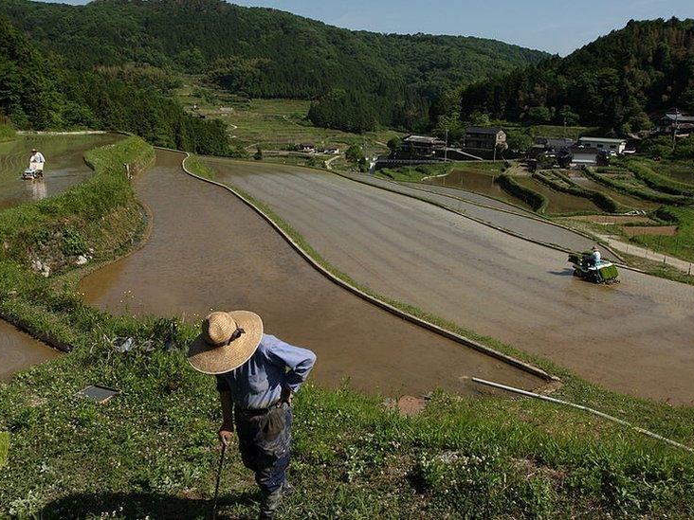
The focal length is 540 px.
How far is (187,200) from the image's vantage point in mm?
26420

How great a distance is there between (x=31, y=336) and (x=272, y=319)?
499cm

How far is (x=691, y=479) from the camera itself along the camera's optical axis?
15.8ft

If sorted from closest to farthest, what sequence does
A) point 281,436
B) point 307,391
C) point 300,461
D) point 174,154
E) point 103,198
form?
1. point 281,436
2. point 300,461
3. point 307,391
4. point 103,198
5. point 174,154

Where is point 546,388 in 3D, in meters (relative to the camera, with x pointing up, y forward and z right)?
(-2.46, 10.29, 3.81)

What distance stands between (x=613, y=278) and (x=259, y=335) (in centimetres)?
1746

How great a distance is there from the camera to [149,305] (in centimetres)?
1329

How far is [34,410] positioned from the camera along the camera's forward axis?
648cm

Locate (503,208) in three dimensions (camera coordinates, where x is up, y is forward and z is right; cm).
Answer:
(357, 3751, 1093)

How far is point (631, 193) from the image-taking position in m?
44.7

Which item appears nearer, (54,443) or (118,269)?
(54,443)

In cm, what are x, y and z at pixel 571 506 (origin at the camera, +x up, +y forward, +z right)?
(-214, 468, 195)

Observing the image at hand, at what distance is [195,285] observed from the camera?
14968 millimetres

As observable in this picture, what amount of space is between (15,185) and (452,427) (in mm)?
22021

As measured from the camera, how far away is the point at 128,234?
18997 mm

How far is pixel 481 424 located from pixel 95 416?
4498mm

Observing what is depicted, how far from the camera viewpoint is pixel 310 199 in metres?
32.8

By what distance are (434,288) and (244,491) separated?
1302 centimetres

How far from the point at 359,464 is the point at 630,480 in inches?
96.9

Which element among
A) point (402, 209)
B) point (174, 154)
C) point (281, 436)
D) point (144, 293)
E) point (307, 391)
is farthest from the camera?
point (174, 154)

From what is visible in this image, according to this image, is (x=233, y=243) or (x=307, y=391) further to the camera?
(x=233, y=243)

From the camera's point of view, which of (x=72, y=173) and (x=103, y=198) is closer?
(x=103, y=198)

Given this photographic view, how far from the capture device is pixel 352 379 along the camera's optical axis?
1014cm
